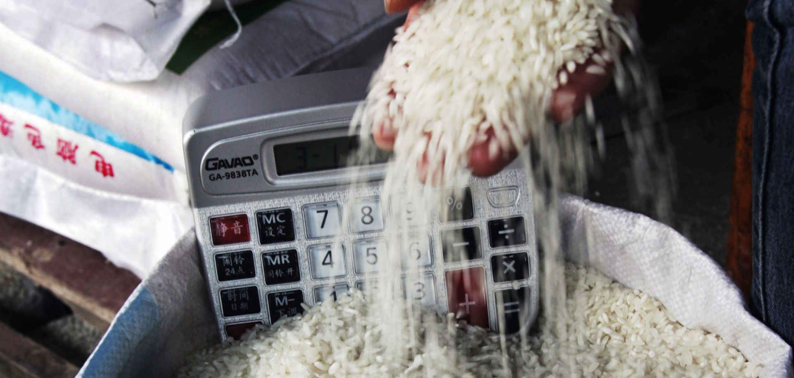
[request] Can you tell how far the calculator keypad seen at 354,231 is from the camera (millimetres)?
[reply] 463 mm
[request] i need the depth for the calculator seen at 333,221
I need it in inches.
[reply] 18 in
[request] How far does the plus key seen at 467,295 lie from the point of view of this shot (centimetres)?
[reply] 47 cm
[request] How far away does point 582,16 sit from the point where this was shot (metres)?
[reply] 0.43 m
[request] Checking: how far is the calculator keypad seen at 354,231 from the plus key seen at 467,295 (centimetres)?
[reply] 6 cm
